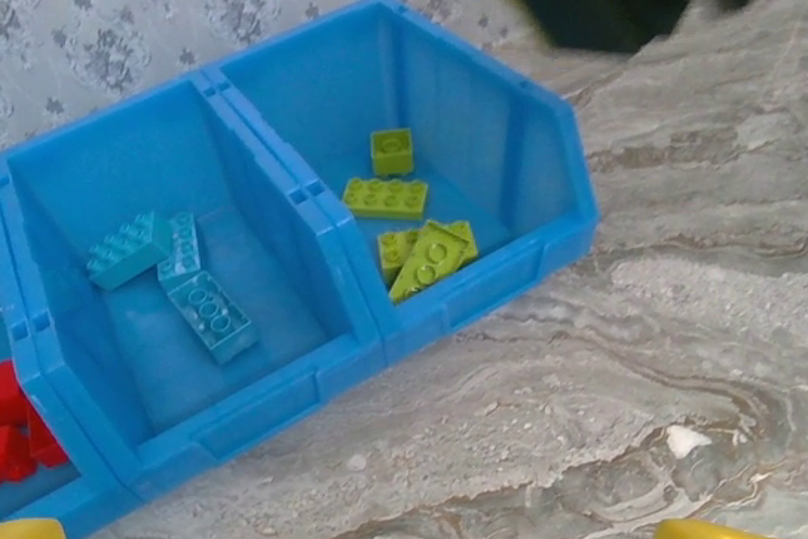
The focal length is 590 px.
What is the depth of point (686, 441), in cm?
31.4
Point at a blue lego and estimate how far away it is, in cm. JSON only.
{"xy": [183, 262], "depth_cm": 41.7}
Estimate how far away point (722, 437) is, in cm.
31.2
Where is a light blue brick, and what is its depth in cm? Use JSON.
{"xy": [219, 324], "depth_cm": 38.3}
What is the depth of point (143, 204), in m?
0.44
